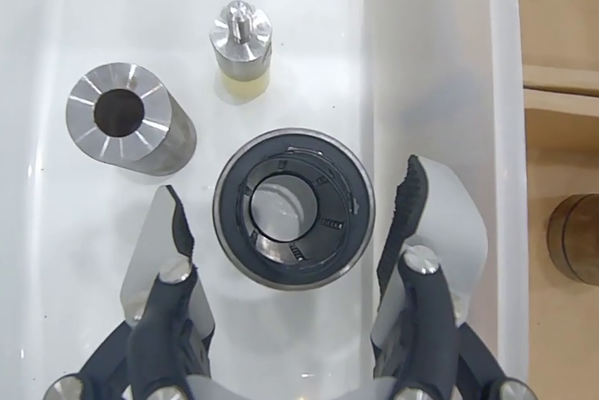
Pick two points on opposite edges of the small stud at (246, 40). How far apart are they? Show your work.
Physical size ≈ 2.4 cm
Edges: (210, 39), (271, 41)
Apparent size = √((271 − 210)² + (41 − 39)²) = 61 px
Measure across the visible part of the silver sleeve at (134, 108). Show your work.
Physical size ≈ 3.7 cm
Edges: (119, 166), (146, 69)
Apparent size = √((146 − 119)² + (166 − 69)²) = 101 px
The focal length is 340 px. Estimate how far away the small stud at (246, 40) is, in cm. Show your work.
Distance = focal length × physical size ÷ apparent size = 340 × 2.4 ÷ 61 = 13.4 cm
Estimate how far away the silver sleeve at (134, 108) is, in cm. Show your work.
Distance = focal length × physical size ÷ apparent size = 340 × 3.7 ÷ 101 = 12.5 cm
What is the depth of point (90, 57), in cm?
17.1
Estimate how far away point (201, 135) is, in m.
0.175
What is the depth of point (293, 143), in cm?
10.9
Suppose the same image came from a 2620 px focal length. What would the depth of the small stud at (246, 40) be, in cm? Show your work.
Distance = focal length × physical size ÷ apparent size = 2620 × 2.4 ÷ 61 = 103.1 cm
